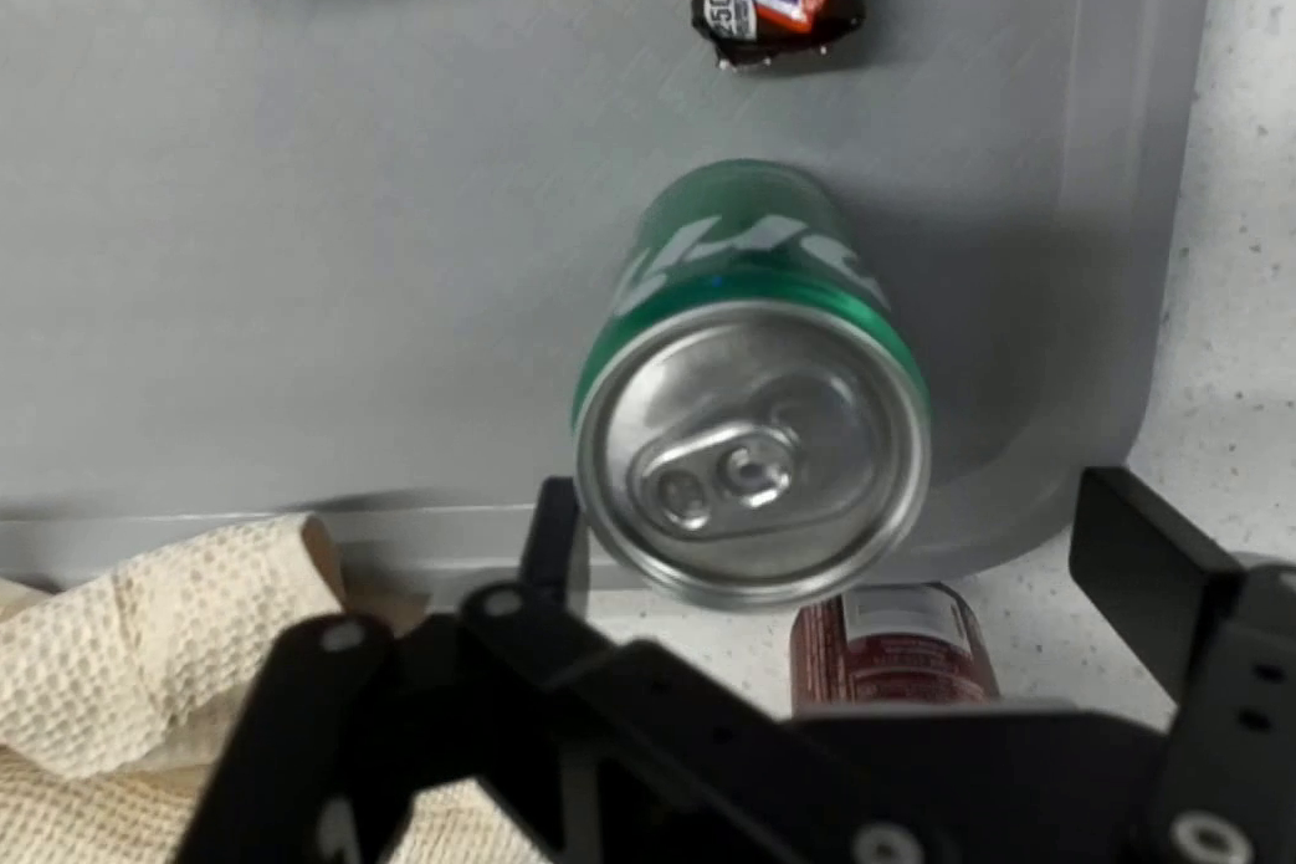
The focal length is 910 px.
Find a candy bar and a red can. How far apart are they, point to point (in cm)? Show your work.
Candy bar: pixel (777, 13), depth ≈ 18.1 cm
Red can: pixel (895, 645), depth ≈ 23.7 cm
Offset across the image ≈ 14.6 cm
Depth offset = 23.7 − 18.1 = 5.6 cm
Distance = √(offset across the image² + depth offset²) = √(14.6² + 5.6²) = 15.6 cm
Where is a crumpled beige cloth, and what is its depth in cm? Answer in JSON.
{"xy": [157, 665], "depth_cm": 23.9}
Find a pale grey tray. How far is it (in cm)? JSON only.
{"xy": [231, 281], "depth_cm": 24.8}
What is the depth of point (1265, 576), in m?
0.115
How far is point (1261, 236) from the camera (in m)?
0.217
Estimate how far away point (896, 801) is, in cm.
7.2
